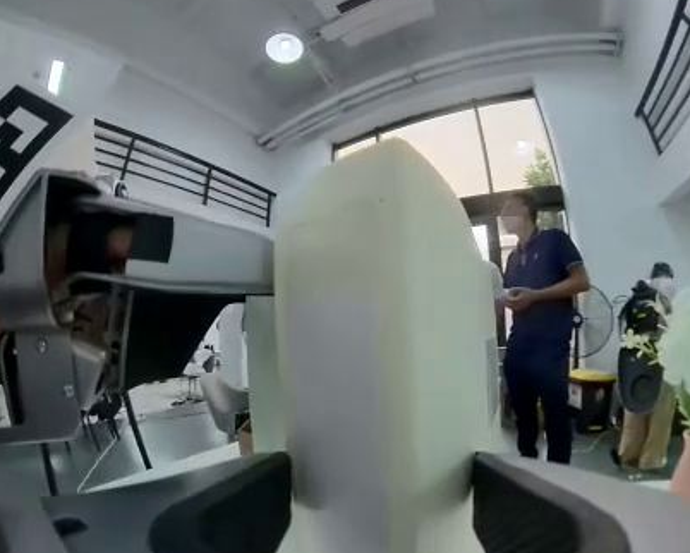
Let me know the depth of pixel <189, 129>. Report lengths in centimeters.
~385.9 cm
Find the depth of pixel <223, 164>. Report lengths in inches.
~171.5 in
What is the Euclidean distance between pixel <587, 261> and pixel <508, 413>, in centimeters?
~188.3 cm
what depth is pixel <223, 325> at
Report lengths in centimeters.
~490.0 cm
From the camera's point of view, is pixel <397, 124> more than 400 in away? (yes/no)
No
